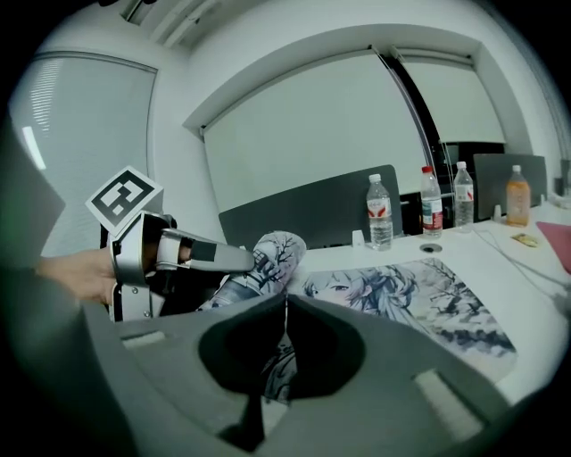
[request] what depth is pixel (329, 250) at
[reply] about 49.2 centimeters
[request] Which is at less depth: pixel (384, 229) or pixel (223, 228)?
[reply] pixel (384, 229)
[request] Kindly provide the distance between pixel (354, 112) and pixel (209, 245).
[reply] about 78.0 centimeters
[request] Between pixel (347, 217) and pixel (329, 250), what's the distance?
[reply] about 14.0 centimeters
